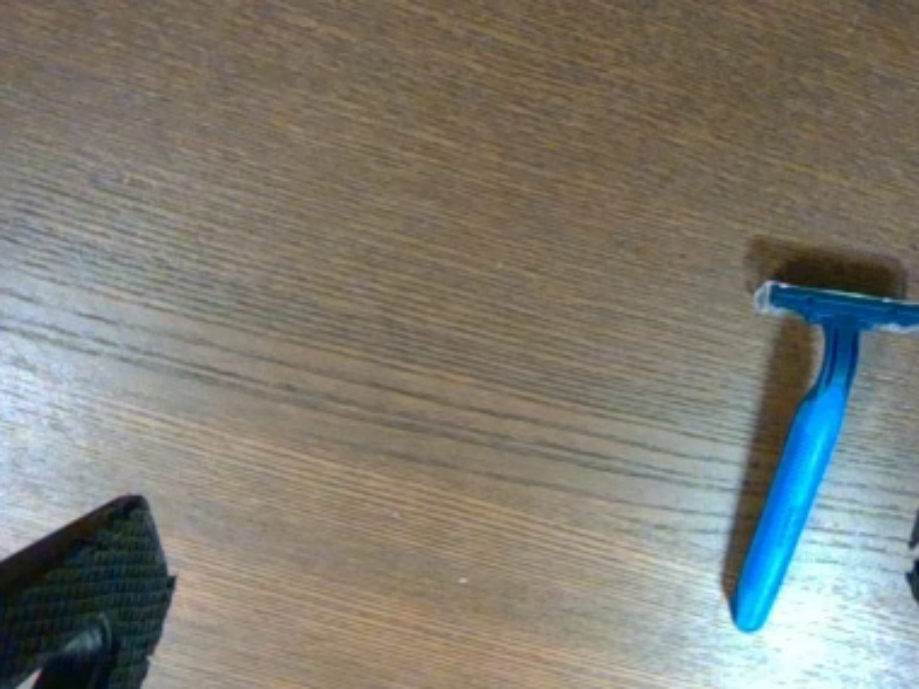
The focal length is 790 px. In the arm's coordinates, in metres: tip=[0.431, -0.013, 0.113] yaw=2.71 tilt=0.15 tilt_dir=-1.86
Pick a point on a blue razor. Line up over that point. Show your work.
Blue razor: at (845, 313)
Where the gripper would land: (556, 249)
Offset right in the image ≈ 0.077 m
Offset up in the image ≈ -0.013 m
Image right, in the arm's axes = (cos(yaw), sin(yaw)) = (cos(2.71), sin(2.71)) = (-0.908, 0.418)
Image up, in the arm's axes = (-sin(yaw), cos(yaw)) = (-0.418, -0.908)
Move = offset right × image right + offset up × image up = 0.077 × (-0.908, 0.418) + (-0.013) × (-0.418, -0.908) = (-0.064, 0.044) m
Goal = tip + move = (0.431, -0.013) + (-0.064, 0.044) = (0.367, 0.031) m
Length of the move = √((-0.064)² + 0.044²) = 0.078 m
Lined up already (within 0.02 m)? 0.078 ≥ 0.02, so no
